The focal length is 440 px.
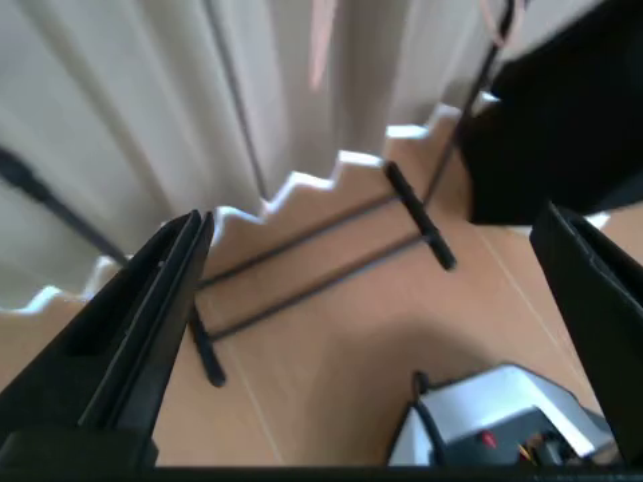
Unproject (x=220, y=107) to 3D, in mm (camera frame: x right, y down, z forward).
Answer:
(-207, -275, 917)

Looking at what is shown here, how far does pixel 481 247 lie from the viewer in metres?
1.373

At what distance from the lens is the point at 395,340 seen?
4.153 ft

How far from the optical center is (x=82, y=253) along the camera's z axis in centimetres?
121.9

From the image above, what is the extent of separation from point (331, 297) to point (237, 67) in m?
0.713

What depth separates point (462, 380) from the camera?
995 mm

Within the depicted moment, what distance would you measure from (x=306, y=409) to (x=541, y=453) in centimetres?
58.3

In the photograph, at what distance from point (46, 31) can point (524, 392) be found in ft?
3.672

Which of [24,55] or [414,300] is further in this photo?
[414,300]

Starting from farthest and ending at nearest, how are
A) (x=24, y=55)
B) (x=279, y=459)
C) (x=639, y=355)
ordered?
1. (x=279, y=459)
2. (x=24, y=55)
3. (x=639, y=355)

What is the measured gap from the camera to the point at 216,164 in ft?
3.654

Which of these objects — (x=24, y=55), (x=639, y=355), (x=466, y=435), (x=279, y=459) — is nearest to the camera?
(x=639, y=355)

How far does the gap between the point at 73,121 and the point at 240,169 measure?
0.397 meters

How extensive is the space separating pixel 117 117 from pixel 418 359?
95.8cm

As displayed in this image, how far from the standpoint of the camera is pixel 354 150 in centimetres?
146.6

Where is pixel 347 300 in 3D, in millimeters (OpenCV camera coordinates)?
(80, 177, 1316)

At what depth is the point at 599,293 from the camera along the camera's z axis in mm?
160

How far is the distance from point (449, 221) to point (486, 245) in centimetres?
13.9

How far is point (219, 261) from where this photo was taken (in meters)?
1.369

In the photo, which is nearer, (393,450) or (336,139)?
(393,450)

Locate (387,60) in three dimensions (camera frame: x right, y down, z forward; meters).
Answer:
(0.167, -0.452, 1.096)

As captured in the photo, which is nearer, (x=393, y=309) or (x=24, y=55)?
(x=24, y=55)

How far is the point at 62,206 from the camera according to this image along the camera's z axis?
61.3 cm
